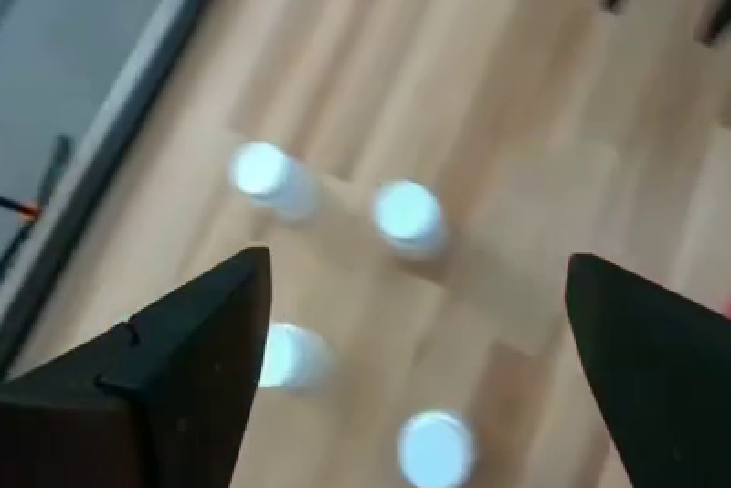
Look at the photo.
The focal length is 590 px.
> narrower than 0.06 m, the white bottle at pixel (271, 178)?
yes
